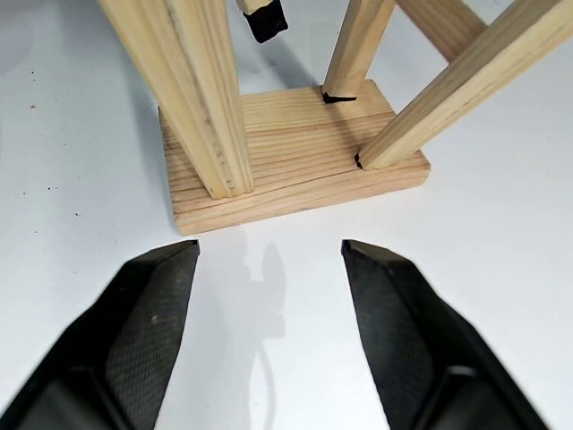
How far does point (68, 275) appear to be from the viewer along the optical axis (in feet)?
0.68

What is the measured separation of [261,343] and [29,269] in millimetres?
187

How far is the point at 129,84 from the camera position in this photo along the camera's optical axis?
304 mm

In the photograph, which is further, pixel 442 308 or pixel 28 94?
pixel 28 94

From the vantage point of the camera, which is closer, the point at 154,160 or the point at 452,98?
the point at 452,98

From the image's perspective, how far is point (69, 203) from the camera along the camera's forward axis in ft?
0.77

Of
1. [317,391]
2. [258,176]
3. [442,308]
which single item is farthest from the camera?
[258,176]

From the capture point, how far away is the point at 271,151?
0.25m

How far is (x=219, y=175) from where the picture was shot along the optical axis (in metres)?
0.19

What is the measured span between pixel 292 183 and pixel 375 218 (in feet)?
0.28

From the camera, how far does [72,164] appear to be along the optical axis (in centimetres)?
25.1

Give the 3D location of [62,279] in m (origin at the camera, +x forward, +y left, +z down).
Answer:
(0.207, 0.166, 0.037)

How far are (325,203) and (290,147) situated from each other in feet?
0.20

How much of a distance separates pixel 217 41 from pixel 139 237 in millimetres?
172

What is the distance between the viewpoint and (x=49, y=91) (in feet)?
0.94

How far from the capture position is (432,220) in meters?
0.26

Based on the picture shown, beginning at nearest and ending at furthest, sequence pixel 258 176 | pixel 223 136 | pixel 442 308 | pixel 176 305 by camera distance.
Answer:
pixel 442 308 < pixel 176 305 < pixel 223 136 < pixel 258 176

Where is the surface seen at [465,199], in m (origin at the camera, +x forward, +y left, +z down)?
(0.272, -0.184, -0.031)

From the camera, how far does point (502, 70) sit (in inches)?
5.82

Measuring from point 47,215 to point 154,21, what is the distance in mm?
215

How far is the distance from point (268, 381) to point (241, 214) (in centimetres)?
12.7

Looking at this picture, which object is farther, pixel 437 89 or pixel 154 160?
pixel 154 160

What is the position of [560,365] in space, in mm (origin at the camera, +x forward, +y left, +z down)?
(206, -217, 105)
